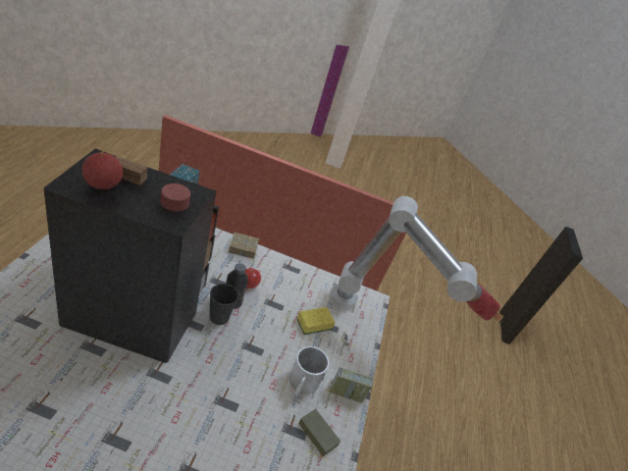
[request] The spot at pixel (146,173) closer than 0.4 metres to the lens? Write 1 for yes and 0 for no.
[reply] 0
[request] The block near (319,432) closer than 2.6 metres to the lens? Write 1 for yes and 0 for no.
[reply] 1
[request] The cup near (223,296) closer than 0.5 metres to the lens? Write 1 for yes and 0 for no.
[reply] 0
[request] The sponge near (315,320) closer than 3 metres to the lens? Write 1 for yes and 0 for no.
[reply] 1
